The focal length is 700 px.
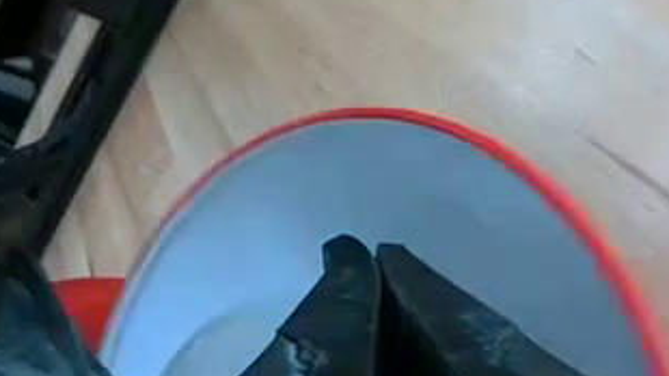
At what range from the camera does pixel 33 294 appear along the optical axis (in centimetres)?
13.7

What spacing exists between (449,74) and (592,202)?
0.282 feet

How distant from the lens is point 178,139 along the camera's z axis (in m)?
0.455

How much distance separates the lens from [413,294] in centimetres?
8.6

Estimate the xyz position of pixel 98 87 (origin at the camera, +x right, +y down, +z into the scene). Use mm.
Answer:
(-184, -78, 533)

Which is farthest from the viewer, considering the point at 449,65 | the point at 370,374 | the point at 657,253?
the point at 449,65

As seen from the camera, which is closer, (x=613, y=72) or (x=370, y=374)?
(x=370, y=374)

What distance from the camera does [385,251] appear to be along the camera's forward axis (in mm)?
103

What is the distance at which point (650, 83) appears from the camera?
224 millimetres

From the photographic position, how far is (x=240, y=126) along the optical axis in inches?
15.79

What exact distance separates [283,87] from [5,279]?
25.8cm

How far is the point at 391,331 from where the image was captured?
0.088m

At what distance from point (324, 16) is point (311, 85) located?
3.8cm

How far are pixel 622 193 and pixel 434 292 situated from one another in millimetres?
159

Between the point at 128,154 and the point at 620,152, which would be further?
the point at 128,154

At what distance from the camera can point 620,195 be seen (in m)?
0.224

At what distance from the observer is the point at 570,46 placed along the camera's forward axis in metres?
0.249

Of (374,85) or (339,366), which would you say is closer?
(339,366)

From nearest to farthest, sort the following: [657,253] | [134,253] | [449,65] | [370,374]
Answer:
[370,374], [657,253], [449,65], [134,253]

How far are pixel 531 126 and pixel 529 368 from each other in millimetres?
197

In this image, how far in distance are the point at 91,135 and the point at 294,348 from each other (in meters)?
0.521

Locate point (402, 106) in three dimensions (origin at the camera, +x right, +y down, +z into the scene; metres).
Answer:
(0.029, -0.035, 0.305)

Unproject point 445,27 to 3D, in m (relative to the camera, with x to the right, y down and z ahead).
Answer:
(0.047, -0.069, 0.296)
